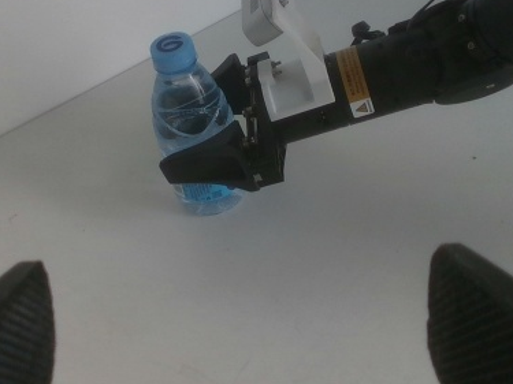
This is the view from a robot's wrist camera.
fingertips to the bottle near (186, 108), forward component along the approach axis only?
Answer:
32.0cm
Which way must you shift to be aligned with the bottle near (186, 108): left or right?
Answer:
left
